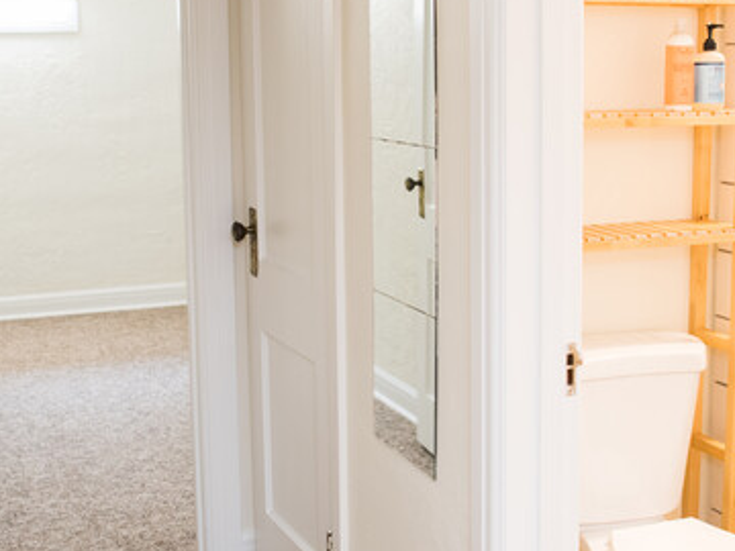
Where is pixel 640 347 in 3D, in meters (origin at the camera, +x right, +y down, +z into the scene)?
(0.63, 0.17, 2.81)

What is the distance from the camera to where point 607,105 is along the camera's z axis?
2.93 metres

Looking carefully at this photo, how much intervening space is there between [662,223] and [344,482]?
101 cm

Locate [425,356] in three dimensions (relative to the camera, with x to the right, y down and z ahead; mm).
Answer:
(119, 164, 2477)

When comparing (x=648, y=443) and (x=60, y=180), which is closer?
(x=648, y=443)

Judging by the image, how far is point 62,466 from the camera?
4732 mm

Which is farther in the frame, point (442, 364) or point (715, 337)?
point (715, 337)

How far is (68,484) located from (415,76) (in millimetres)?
2705

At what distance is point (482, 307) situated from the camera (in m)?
2.16

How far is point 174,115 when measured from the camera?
725 centimetres

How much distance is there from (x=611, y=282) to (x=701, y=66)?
561mm

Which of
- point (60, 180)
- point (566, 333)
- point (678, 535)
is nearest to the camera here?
point (566, 333)

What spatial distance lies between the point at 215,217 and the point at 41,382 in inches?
104

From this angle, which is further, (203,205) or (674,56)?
(203,205)

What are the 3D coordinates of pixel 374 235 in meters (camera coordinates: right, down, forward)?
(0.02, -0.09, 2.72)

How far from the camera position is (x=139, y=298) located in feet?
24.4

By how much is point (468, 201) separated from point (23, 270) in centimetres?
536

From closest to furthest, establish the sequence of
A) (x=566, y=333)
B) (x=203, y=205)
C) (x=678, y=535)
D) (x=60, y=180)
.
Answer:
(x=566, y=333) < (x=678, y=535) < (x=203, y=205) < (x=60, y=180)

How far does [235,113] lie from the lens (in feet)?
11.6

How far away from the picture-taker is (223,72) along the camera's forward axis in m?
3.49

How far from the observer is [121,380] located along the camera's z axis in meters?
5.90

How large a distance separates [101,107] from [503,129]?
5362 mm

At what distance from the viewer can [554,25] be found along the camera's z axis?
2047 millimetres
